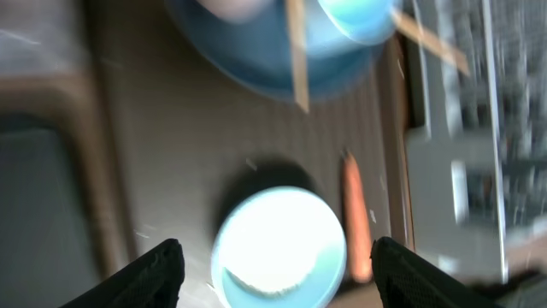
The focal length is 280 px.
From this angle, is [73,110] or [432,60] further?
[432,60]

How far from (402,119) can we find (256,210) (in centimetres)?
20.5

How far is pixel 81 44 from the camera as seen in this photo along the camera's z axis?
21.7 cm

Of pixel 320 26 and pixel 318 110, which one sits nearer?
pixel 320 26

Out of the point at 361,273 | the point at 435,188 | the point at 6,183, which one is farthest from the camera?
the point at 435,188

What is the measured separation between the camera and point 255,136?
10.69 inches

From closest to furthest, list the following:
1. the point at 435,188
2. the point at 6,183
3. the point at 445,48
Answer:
the point at 6,183, the point at 445,48, the point at 435,188

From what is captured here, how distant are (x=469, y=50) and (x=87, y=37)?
33.6 cm

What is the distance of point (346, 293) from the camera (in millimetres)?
313

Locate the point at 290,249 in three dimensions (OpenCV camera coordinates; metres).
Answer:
(0.015, 0.099, 0.289)

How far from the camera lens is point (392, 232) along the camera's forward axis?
0.333 m

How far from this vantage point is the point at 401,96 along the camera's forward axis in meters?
0.331

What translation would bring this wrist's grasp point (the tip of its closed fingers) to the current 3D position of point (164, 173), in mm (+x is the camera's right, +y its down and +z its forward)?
(-97, -17, 148)

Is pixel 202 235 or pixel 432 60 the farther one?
pixel 432 60

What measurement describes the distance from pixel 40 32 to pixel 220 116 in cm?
14.8

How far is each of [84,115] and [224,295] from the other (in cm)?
19.5

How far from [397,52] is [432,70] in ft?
0.166

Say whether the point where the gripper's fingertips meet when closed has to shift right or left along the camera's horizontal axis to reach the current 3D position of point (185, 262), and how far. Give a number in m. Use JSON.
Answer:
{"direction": "left", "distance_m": 0.024}

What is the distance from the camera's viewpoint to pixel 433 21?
11.19 inches

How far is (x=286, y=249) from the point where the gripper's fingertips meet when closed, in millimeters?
203

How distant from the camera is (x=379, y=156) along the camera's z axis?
1.066 ft

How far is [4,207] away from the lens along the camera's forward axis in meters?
0.204

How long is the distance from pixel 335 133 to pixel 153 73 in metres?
0.188

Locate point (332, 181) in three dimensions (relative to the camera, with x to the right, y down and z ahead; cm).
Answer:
(6.1, 3.0, 30.4)

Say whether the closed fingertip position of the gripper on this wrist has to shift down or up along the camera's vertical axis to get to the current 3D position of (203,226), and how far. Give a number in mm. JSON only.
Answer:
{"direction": "down", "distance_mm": 33}

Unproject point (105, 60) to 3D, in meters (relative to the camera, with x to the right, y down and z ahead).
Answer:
(-0.138, -0.077, 0.224)

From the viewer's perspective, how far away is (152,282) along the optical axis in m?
0.063
